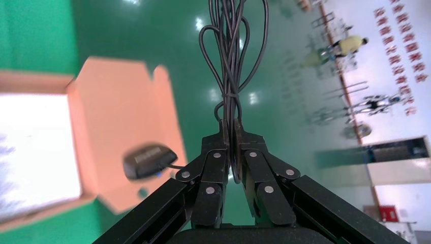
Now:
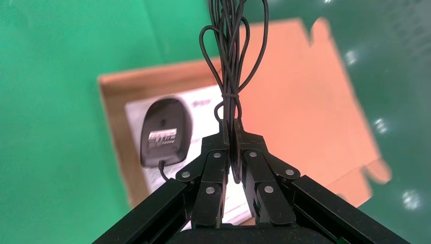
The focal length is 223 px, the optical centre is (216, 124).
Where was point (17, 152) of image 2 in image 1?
out of view
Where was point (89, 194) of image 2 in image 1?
out of view
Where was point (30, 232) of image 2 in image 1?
out of view
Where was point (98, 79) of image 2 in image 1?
out of view
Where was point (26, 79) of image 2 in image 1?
out of view
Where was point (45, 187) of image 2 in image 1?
out of view
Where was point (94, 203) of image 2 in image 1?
out of view
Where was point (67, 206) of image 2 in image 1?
out of view
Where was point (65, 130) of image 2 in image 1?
out of view
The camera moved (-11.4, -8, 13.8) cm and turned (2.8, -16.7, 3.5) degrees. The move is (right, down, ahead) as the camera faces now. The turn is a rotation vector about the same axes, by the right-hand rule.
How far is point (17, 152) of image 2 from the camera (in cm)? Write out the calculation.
In image 1: out of view, so can't triangulate
Depth by eye ≈ 24.6 cm
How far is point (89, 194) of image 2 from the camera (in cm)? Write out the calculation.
In image 1: out of view, so can't triangulate
Depth by eye ≈ 26.9 cm
